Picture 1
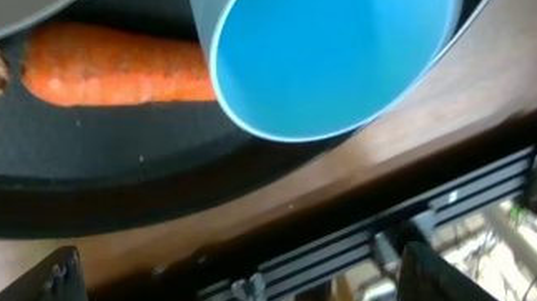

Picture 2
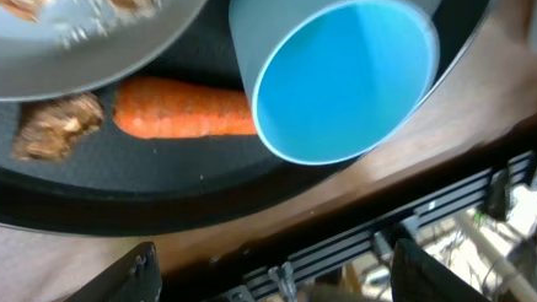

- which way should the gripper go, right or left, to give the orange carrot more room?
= right
